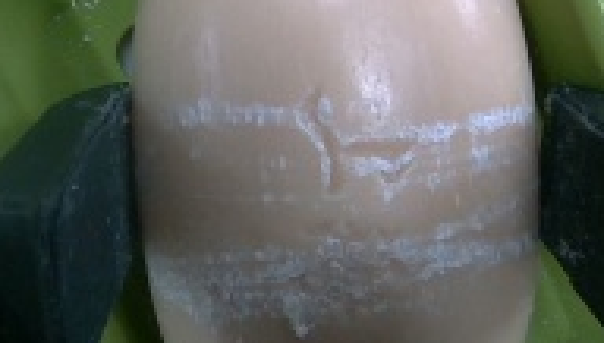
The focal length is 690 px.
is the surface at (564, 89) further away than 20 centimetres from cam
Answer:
Nope
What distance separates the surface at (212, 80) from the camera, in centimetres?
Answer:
From the lens, the surface at (212, 80) is about 7.9 centimetres away.
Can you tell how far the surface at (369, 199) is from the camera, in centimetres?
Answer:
Looking through the camera, the surface at (369, 199) is about 7.9 centimetres away.
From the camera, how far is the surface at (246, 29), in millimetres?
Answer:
In this image, the depth of the surface at (246, 29) is roughly 77 millimetres.
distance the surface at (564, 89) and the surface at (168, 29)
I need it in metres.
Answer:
The distance from the surface at (564, 89) to the surface at (168, 29) is 0.052 metres.
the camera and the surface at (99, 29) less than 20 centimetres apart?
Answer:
Yep
